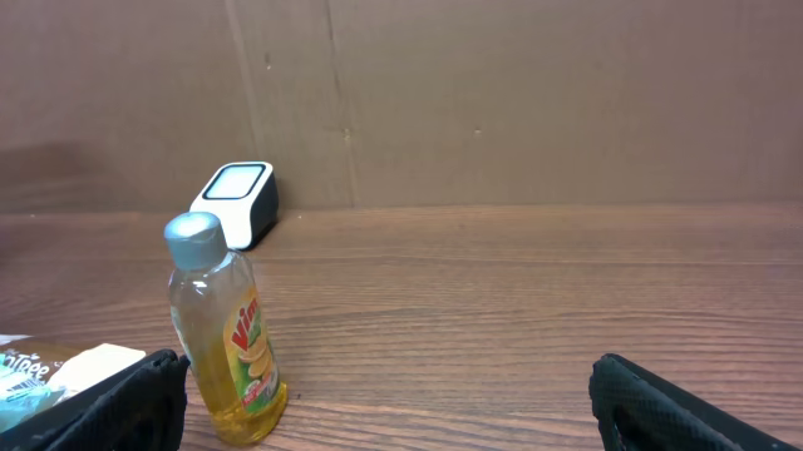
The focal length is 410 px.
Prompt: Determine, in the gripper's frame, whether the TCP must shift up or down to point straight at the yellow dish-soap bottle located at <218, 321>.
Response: down

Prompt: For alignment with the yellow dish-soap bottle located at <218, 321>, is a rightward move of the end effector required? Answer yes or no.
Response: No.

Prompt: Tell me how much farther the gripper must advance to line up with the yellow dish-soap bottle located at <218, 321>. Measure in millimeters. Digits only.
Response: 128

